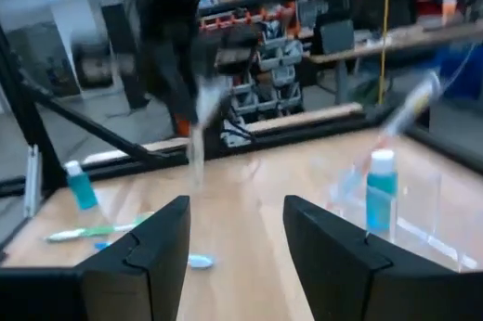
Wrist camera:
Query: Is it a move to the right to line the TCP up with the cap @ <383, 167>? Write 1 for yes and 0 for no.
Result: 1
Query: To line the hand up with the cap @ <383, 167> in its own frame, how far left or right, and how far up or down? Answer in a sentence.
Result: The gripper should go 17.9 centimeters to the right and 7.0 centimeters down.
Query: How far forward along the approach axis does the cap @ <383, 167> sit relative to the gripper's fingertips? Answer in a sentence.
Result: The cap @ <383, 167> lies ahead of the gripper tips, along the gripper axis, by 20.1 centimeters.
